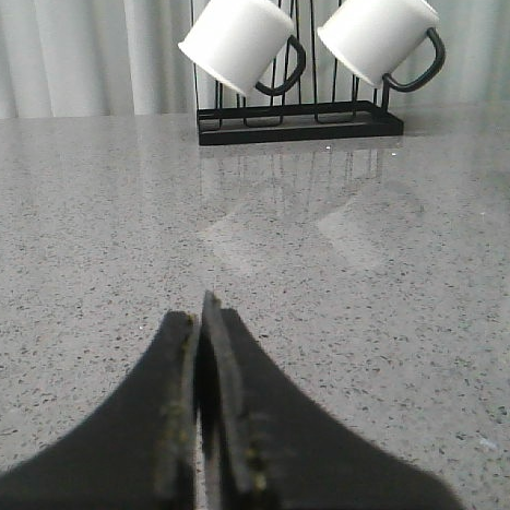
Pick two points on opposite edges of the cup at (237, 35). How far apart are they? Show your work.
Actual size ~ 12.3 cm
Endpoints: (203, 11), (298, 79)
Apparent size = sqrt((298 - 203)**2 + (79 - 11)**2) = 117 px
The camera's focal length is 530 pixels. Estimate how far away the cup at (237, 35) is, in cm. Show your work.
Distance = focal length * actual size / apparent size = 530 * 12.3 / 117 = 55.7 cm
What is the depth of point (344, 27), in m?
0.539
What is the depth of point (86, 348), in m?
0.265
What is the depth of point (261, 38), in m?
0.522
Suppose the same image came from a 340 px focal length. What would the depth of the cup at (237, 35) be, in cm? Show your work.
Distance = focal length * actual size / apparent size = 340 * 12.3 / 117 = 35.7 cm
